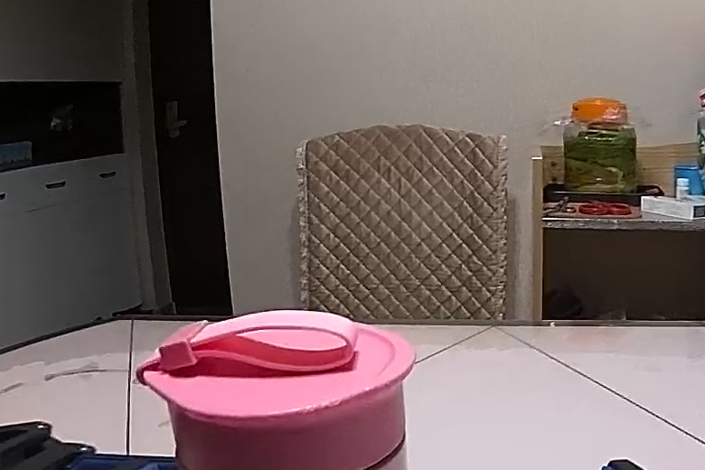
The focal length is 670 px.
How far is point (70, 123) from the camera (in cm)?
293.3
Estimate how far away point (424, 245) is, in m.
1.334
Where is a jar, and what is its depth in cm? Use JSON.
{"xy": [597, 132], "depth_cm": 120.0}
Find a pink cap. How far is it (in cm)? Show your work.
Position in the image: (276, 398)
Edges: (172, 419), (403, 378)
Span in pixels = √((403 - 172)² + (419 - 378)²) = 235 px
True span ≈ 7.5 cm
Depth = focal length · true span / span in pixels = 670 · 7.5 / 235 = 21.4 cm
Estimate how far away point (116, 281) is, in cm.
308.2
